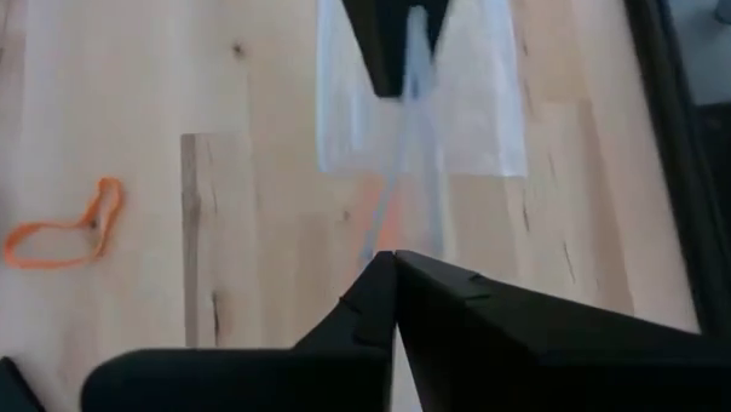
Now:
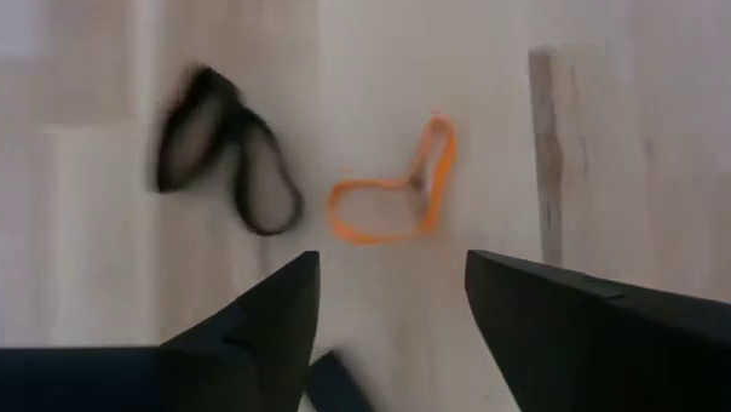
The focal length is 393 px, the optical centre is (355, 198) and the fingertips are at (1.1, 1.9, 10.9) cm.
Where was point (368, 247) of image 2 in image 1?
[48, 271]
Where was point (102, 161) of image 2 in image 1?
out of view
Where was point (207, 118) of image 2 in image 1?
out of view
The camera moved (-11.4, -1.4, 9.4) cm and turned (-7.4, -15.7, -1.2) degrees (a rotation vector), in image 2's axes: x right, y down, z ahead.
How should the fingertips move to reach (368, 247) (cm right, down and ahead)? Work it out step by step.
Match in image 1: (48, 271)
Lens distortion: small
Corrected for the turn = (48, 271) rotated by (7.4, 15.7, 1.2) degrees = (196, 208)
Disparity in x = 196 - 368 = -172 px
Pixels from centre = 196 - 355 = -159 px
Depth = (focal length * move right - pixels from centre * move ahead) / disparity = (393 * (-11.4) - (-159) * 9.4) / (-172) = (-4480.2 - (-1494.6)) / (-172) = -2985.6 / (-172) = 17.4 cm
Right of the camera = (x - centre x) * depth / focal length = (368 - 355) * 17.4 / 393 = 0.6 cm
Down from the camera = (y - centre y) * depth / focal length = (247 - 198) * 17.4 / 393 = 2.2 cm
Offset = (right, down, depth) - fingertips = (0.6, 2.2, 17.4) - (1.1, 1.9, 10.9) = (-0.5, 0.3, 6.5) cm
Between the fingers? no
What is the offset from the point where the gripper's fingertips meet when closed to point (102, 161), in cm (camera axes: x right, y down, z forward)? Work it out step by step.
Match in image 1: out of view, so can't triangulate
Depth ~ 17.9 cm
Right of the camera ~ -11.7 cm
Down from the camera ~ -1.7 cm
Offset = (right, down, depth) - fingertips = (-11.7, -1.7, 17.9) - (1.1, 1.9, 10.9) = (-12.8, -3.6, 7.0) cm
Between the fingers? no
